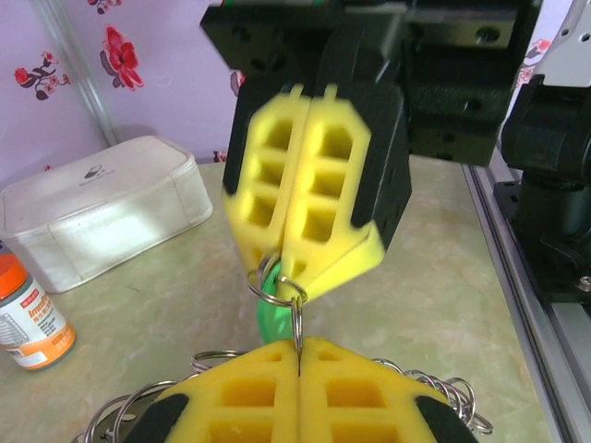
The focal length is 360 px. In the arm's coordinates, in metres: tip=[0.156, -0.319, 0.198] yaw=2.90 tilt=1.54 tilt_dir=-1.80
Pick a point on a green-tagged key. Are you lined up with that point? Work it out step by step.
Green-tagged key: pixel (271, 320)
Going straight down, the gripper lands: below the picture
Error right in the picture ~ -0.013 m
Error up in the picture ~ 0.018 m
Picture right, in the arm's axes = (cos(yaw), sin(yaw)) = (cos(2.90), sin(2.90)) = (-0.971, 0.239)
Picture up, in the arm's axes = (-sin(yaw), cos(yaw)) = (-0.239, -0.971)
Move = error right * picture right + error up * picture up = -0.013 * (-0.971, 0.239) + 0.018 * (-0.239, -0.971) = (0.008, -0.021) m
Goal = tip + move = (0.156, -0.319) + (0.008, -0.021) = (0.164, -0.340) m
Length of the move = sqrt(0.008**2 + (-0.021)**2) = 0.022 m
Lined up (within 0.02 m)? 0.022 >= 0.02, so no
